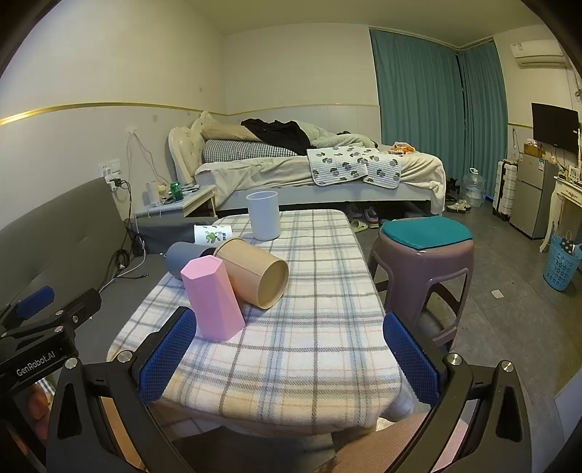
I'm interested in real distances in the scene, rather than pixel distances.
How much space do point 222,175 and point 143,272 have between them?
3.277ft

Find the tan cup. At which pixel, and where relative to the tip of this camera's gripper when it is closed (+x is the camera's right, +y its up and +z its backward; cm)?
(254,271), offset (-4.7, 0.3, -15.0)

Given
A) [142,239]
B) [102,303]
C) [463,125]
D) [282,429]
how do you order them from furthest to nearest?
[463,125]
[142,239]
[102,303]
[282,429]

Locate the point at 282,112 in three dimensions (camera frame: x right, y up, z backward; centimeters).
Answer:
(-11.3, 175.0, -261.4)

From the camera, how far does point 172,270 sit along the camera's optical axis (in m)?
0.36

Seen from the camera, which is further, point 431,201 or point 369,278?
point 431,201

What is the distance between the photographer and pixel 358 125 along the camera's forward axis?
2629 mm

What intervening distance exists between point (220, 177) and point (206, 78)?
5.045ft

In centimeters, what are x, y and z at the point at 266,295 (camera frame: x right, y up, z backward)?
(-3.5, -7.1, -30.8)

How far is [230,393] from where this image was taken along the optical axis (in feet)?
0.62

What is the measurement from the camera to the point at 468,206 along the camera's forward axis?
1933mm

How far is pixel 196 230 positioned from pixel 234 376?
0.31 meters

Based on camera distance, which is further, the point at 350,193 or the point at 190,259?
the point at 350,193

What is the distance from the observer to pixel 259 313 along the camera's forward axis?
0.990 ft

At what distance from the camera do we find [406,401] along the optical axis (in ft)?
0.57

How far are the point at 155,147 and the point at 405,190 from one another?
72.78 inches

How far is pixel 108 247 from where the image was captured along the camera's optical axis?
758mm

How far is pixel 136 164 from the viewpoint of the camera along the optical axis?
1108 millimetres
